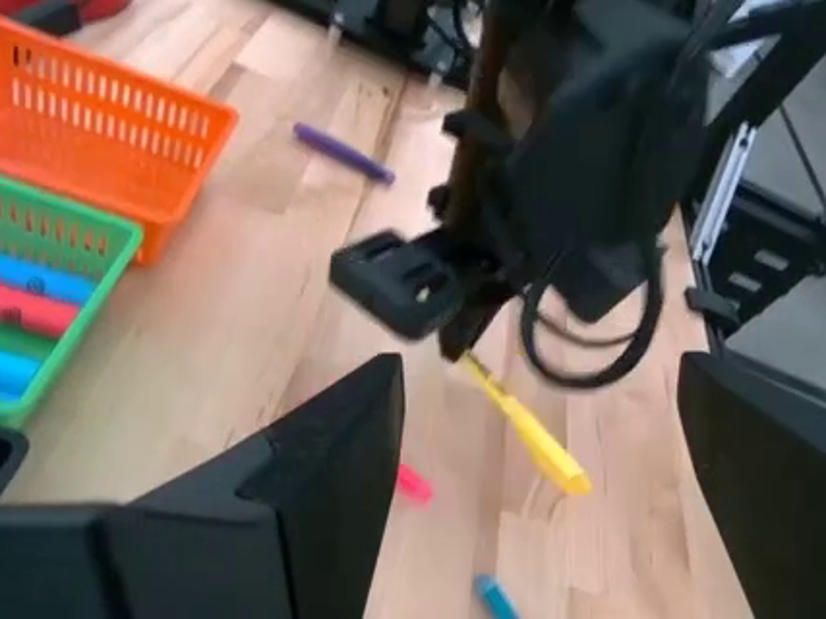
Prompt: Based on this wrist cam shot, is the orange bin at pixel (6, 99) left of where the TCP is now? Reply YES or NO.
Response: YES.

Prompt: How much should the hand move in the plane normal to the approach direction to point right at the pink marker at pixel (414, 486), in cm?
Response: Left 5.4 cm, down 17.8 cm.

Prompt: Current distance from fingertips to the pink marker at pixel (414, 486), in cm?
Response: 27.0 cm.

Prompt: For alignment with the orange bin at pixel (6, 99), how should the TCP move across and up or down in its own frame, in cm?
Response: Left 31.5 cm, up 2.7 cm.

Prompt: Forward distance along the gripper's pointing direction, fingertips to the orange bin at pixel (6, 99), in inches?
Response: 12.0 in.

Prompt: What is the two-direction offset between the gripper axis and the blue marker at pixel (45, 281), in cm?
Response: Left 24.2 cm, down 5.7 cm.

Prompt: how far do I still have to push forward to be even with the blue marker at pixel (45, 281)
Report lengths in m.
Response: 0.204 m.

